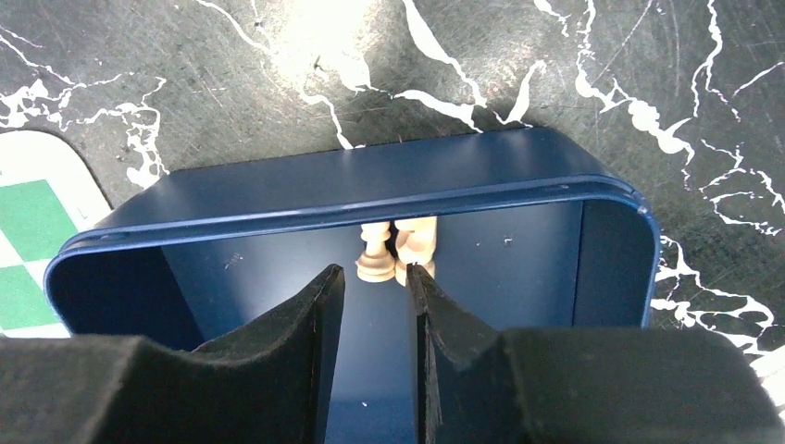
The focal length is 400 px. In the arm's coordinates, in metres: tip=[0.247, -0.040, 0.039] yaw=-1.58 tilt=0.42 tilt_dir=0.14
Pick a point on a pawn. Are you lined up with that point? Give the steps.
Pawn: pixel (374, 263)
Going straight down, the gripper lands at: (375, 253)
Gap right in the image ≈ 0.000 m
Gap up in the image ≈ -0.004 m
Image right, in the arm's axes = (cos(yaw), sin(yaw)) = (cos(-1.58), sin(-1.58)) = (-0.009, -1.000)
Image up, in the arm's axes = (-sin(yaw), cos(yaw)) = (1.000, -0.009)
Move = gap right · image right + gap up · image up = 0.000 · (-0.009, -1.000) + (-0.004) · (1.000, -0.009) = (-0.004, 0.000) m
New position = tip + move = (0.247, -0.040) + (-0.004, 0.000) = (0.243, -0.040) m
Distance to move = √((-0.004)² + 0.000²) = 0.004 m
Lined up (within 0.02 m)? 0.004 < 0.02, so yes
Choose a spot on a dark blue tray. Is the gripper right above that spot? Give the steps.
Dark blue tray: pixel (235, 259)
Going straight down, the gripper lands at: (375, 253)
Gap right in the image ≈ -0.064 m
Gap up in the image ≈ -0.013 m
Image right, in the arm's axes = (cos(yaw), sin(yaw)) = (cos(-1.58), sin(-1.58)) = (-0.009, -1.000)
Image up, in the arm's axes = (-sin(yaw), cos(yaw)) = (1.000, -0.009)
Move = gap right · image right + gap up · image up = -0.064 · (-0.009, -1.000) + (-0.013) · (1.000, -0.009) = (-0.012, 0.064) m
New position = tip + move = (0.247, -0.040) + (-0.012, 0.064) = (0.235, 0.024) m
Distance to move = √((-0.012)² + 0.064²) = 0.065 m
Lined up (within 0.02 m)? 0.065 ≥ 0.02, so no
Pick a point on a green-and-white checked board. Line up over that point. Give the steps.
Green-and-white checked board: pixel (53, 203)
Going straight down, the gripper lands at: (375, 253)
Gap right in the image ≈ -0.140 m
Gap up in the image ≈ 0.015 m
Image right, in the arm's axes = (cos(yaw), sin(yaw)) = (cos(-1.58), sin(-1.58)) = (-0.009, -1.000)
Image up, in the arm's axes = (-sin(yaw), cos(yaw)) = (1.000, -0.009)
Move = gap right · image right + gap up · image up = -0.140 · (-0.009, -1.000) + 0.015 · (1.000, -0.009) = (0.016, 0.140) m
New position = tip + move = (0.247, -0.040) + (0.016, 0.140) = (0.263, 0.100) m
Distance to move = √(0.016² + 0.140²) = 0.141 m
Already lined up (within 0.02 m)? 0.141 ≥ 0.02, so no
